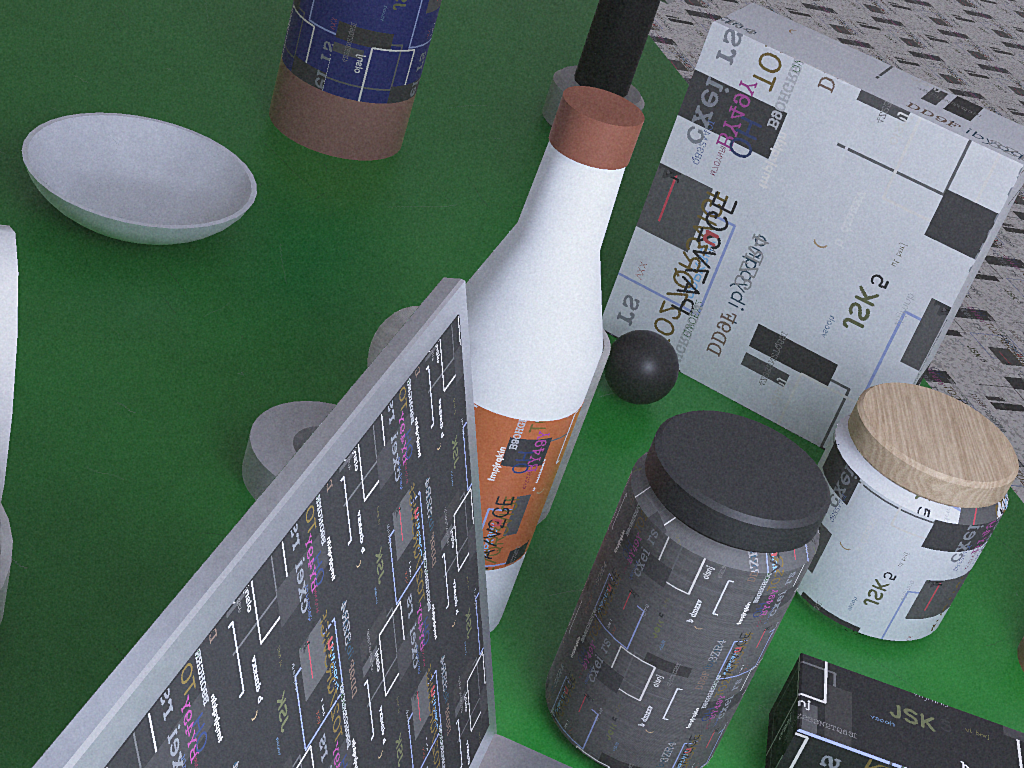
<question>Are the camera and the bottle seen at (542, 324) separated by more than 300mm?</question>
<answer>Yes.</answer>
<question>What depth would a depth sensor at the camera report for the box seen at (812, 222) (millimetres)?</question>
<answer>818mm.</answer>
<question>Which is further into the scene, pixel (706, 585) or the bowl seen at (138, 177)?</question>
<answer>The bowl seen at (138, 177).</answer>
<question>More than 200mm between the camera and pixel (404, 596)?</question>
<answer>Yes.</answer>
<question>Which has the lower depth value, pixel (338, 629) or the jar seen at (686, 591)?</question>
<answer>Pixel (338, 629).</answer>
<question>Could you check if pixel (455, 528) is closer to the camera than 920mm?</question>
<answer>Yes.</answer>
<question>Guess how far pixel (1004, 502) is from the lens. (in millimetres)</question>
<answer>713mm.</answer>
